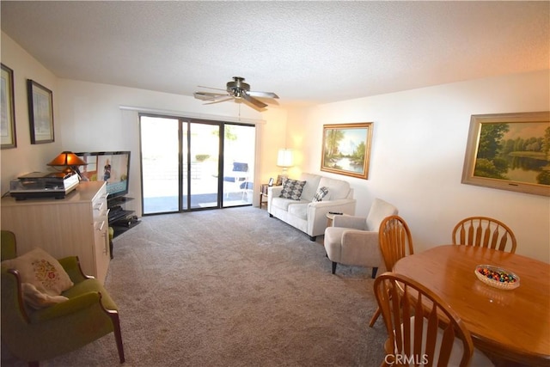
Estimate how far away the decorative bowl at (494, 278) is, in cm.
155.7
